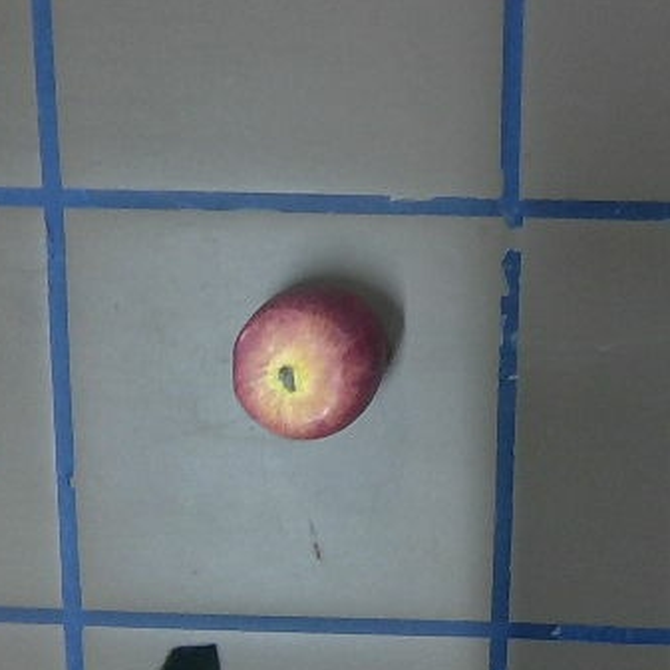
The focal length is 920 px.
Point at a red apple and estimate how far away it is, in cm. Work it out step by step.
Position in the image: (311, 352)
Endpoints: (252, 418), (366, 304)
Apparent span = √((366 − 252)² + (418 − 304)²) = 161 px
Real span ≈ 7.9 cm
Depth = focal length × real span / apparent span = 920 × 7.9 / 161 = 45.1 cm
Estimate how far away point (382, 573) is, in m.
0.514
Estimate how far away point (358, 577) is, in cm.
51.4
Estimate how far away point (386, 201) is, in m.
0.478
